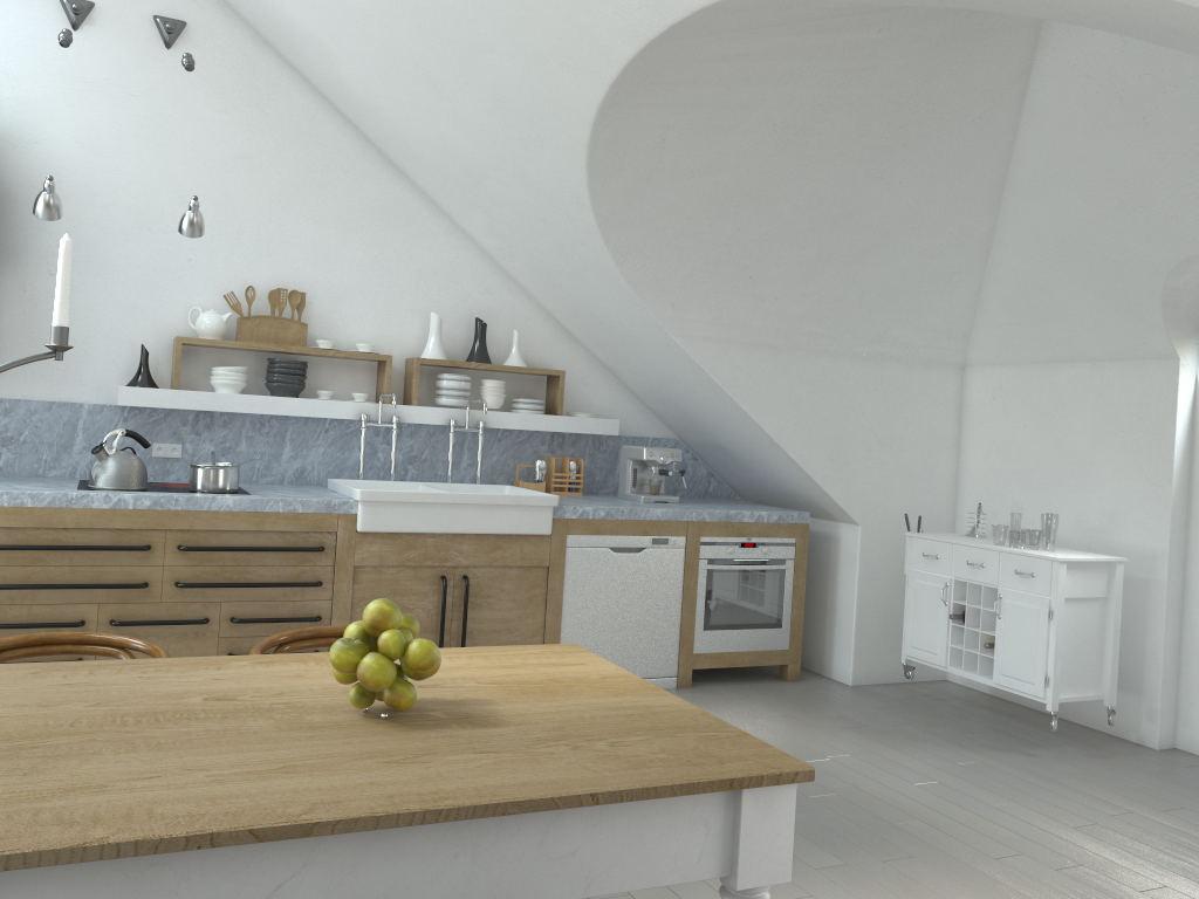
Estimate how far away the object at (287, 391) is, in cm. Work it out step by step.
Opposite edges: (266, 386), (305, 387)
Actual size ≈ 20.5 cm
Size in pixels = √((305 − 266)² + (387 − 386)²) = 39 px
Focal length ≈ 1040 px
Distance = focal length × actual size ÷ size in pixels = 1040 × 20.5 ÷ 39 = 546.7 cm
